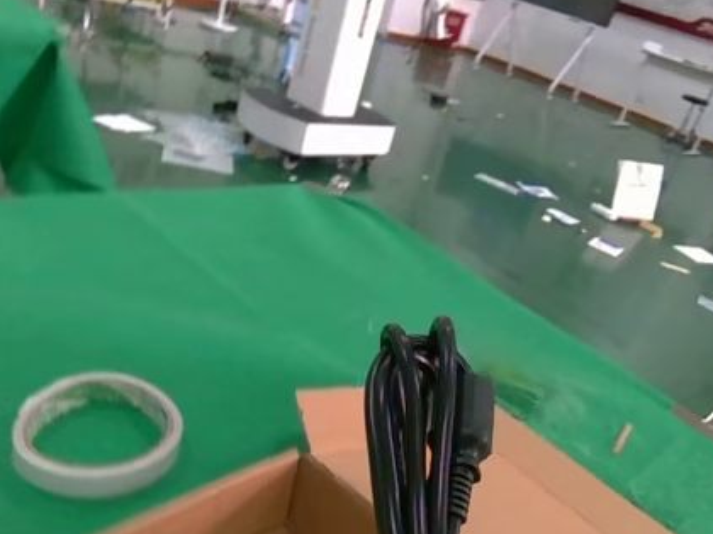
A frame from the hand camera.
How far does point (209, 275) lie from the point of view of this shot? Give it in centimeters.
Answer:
About 60.1 cm.
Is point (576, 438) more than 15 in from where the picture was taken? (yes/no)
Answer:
yes
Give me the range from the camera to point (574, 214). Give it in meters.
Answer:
I'd estimate 3.789 m.
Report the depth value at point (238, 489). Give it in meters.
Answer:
Roughly 0.321 m from the viewpoint.
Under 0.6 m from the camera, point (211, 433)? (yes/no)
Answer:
yes
